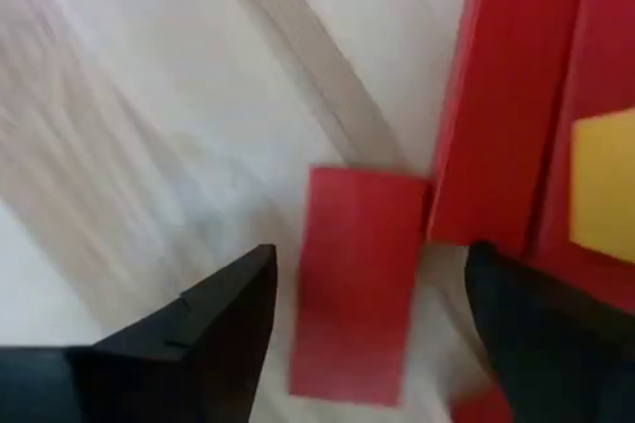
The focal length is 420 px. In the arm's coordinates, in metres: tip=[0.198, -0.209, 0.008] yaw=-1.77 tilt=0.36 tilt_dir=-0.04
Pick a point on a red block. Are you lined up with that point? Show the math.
Red block: pixel (354, 279)
Going straight down, the gripper lands at: (373, 266)
Error right in the image ≈ -0.004 m
Error up in the image ≈ -0.001 m
Image right, in the arm's axes = (cos(yaw), sin(yaw)) = (cos(-1.77), sin(-1.77)) = (-0.198, -0.980)
Image up, in the arm's axes = (-sin(yaw), cos(yaw)) = (0.980, -0.198)
Move = error right · image right + error up · image up = -0.004 · (-0.198, -0.980) + (-0.001) · (0.980, -0.198) = (0.000, 0.004) m
Target = tip + move = (0.198, -0.209) + (0.000, 0.004) = (0.198, -0.205) m
Length of the move = √(0.000² + 0.004²) = 0.004 m
Lined up (within 0.02 m)? 0.004 < 0.02, so yes
